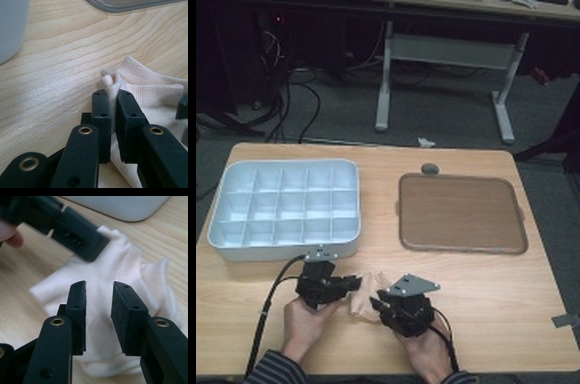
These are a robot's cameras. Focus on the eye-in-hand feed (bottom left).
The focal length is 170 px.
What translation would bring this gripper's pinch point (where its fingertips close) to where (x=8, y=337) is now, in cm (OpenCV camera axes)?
(-7.1, 3.1, 1.9)

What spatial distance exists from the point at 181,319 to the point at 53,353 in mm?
115

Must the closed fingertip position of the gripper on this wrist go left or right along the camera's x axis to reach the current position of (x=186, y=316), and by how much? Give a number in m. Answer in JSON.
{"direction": "right", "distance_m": 0.069}

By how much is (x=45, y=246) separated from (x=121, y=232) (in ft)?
0.281

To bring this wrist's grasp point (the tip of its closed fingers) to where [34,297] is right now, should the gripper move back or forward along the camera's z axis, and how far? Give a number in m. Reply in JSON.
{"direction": "forward", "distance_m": 0.038}

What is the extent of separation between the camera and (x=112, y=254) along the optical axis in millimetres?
132

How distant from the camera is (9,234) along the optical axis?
0.347ft

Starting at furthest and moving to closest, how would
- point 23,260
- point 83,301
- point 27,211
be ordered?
point 23,260
point 27,211
point 83,301

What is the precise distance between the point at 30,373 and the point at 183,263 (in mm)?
163

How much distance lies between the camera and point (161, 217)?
0.202 meters

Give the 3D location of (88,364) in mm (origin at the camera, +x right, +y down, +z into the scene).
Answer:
(-4, 46, 105)

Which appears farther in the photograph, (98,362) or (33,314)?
(33,314)

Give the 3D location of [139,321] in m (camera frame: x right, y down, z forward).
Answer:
(0.019, 0.013, 0.070)

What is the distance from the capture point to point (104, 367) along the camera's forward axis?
0.103 m

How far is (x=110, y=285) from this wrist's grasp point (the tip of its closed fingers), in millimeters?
13

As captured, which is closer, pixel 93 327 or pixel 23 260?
pixel 93 327

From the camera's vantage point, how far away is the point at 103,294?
111 millimetres

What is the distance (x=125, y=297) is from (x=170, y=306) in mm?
40

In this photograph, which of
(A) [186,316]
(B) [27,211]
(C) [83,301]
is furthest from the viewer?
(A) [186,316]

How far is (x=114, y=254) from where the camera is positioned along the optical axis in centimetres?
13.1

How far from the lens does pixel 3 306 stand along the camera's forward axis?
0.147 meters

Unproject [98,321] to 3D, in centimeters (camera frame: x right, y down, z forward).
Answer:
(0.3, 2.0, 10.6)

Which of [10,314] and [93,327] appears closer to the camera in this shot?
[93,327]

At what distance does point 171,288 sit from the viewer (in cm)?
15.0

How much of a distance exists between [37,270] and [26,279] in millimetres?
14

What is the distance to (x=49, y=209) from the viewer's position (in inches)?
4.04
